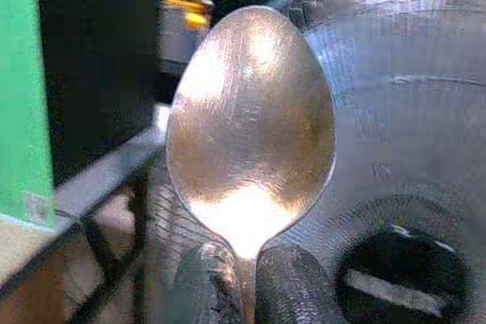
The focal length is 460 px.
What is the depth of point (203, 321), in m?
0.066
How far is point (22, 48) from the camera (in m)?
0.280
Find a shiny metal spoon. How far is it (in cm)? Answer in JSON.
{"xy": [250, 130], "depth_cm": 11.3}
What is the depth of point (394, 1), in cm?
27.8
